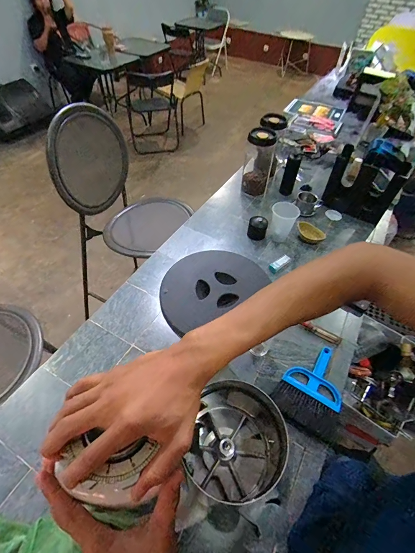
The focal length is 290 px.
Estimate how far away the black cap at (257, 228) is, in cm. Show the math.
Edge pixels: (257, 215), (257, 241)
True size ≈ 8.5 cm
Apparent size = 241 − 215 = 26 px
Distance from the camera = focal length × true size / apparent size = 290 × 8.5 / 26 = 94.8 cm
